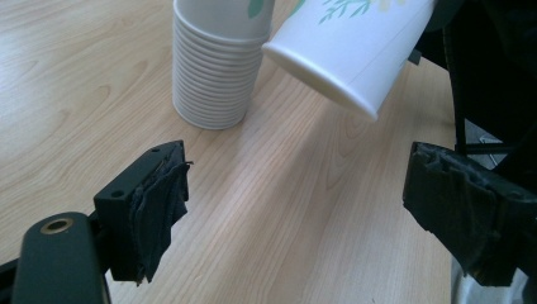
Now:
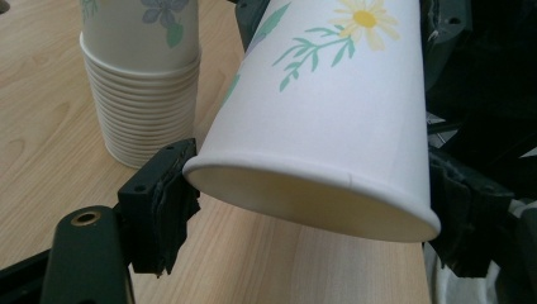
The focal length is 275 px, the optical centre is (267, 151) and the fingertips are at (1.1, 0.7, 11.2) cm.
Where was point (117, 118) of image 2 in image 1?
[190, 76]
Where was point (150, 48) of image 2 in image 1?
[232, 16]
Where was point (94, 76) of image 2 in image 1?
[179, 35]
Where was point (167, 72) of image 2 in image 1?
[242, 40]
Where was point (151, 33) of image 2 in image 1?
[236, 2]
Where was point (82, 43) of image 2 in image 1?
[175, 5]
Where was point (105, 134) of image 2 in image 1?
[176, 91]
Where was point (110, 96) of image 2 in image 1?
[189, 55]
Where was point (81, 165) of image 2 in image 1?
[152, 115]
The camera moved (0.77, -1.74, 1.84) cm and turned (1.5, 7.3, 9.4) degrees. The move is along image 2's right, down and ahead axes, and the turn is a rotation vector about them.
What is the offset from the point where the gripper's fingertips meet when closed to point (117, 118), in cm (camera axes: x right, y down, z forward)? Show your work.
Same point in image 1: (190, 76)
Lens distortion: small
Without the rotation = (190, 76) rotated by (-1.5, -7.3, -9.4) degrees = (140, 97)
Parallax in x = 140 - 117 = 23 px
Pixels from centre = 140 - 267 = -127 px
Depth = (focal length · move right - pixels from centre · move ahead) / parallax = (275 · 0.77 - (-127) · 1.84) / 23 = (211.75 - (-233.68)) / 23 = 445.43 / 23 = 19.4 cm
Right of the camera = (x - centre x) · depth / focal length = (117 - 267) · 19.4 / 275 = -10.6 cm
Down from the camera = (y - centre y) · depth / focal length = (118 - 151) · 19.4 / 275 = -2.3 cm
Offset = (right, down, depth) - fingertips = (-10.6, -2.3, 19.4) - (1.1, 0.7, 11.2) = (-11.7, -3.0, 8.2) cm
Between the fingers? no
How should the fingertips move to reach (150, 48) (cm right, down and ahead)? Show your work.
Same point in image 1: (232, 16)
Lens distortion: small
Without the rotation = (232, 16) rotated by (-1.5, -7.3, -9.4) degrees = (175, 31)
Parallax in x = 175 - 150 = 25 px
Pixels from centre = 175 - 267 = -92 px
Depth = (focal length · move right - pixels from centre · move ahead) / parallax = (275 · 0.77 - (-92) · 1.84) / 25 = (211.75 - (-169.28)) / 25 = 381.03 / 25 = 15.2 cm
Right of the camera = (x - centre x) · depth / focal length = (150 - 267) · 15.2 / 275 = -6.5 cm
Down from the camera = (y - centre y) · depth / focal length = (48 - 151) · 15.2 / 275 = -5.7 cm
Offset = (right, down, depth) - fingertips = (-6.5, -5.7, 15.2) - (1.1, 0.7, 11.2) = (-7.6, -6.4, 4.0) cm
Between the fingers? no
